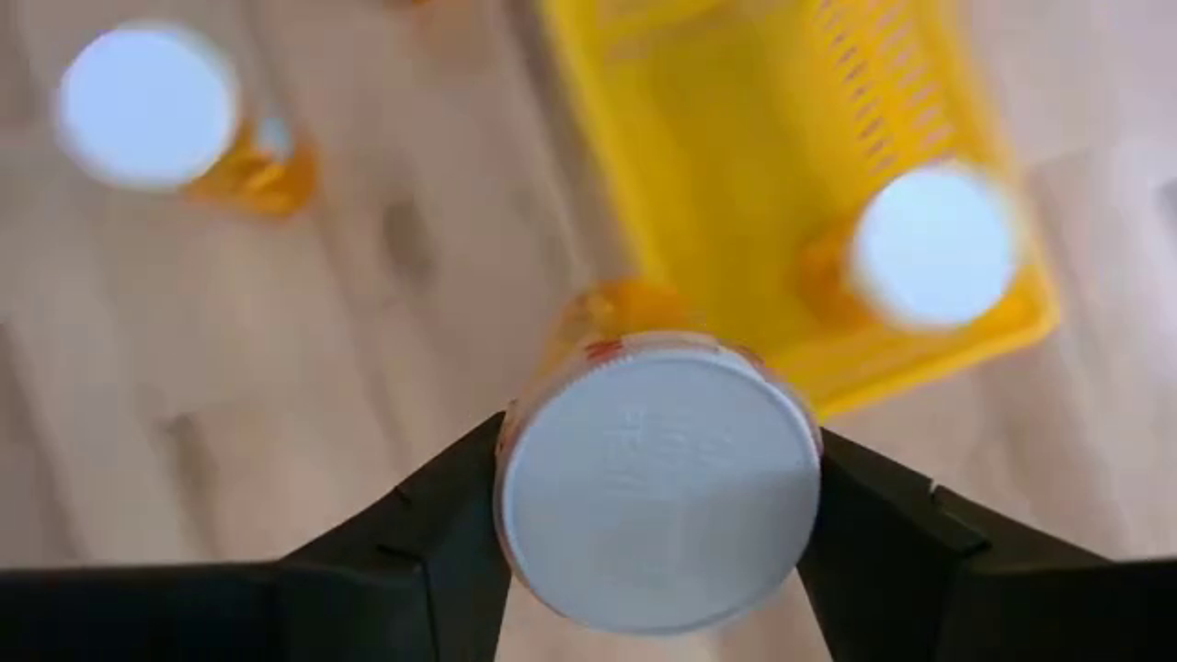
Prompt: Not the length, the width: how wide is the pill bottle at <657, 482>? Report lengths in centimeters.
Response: 4.6

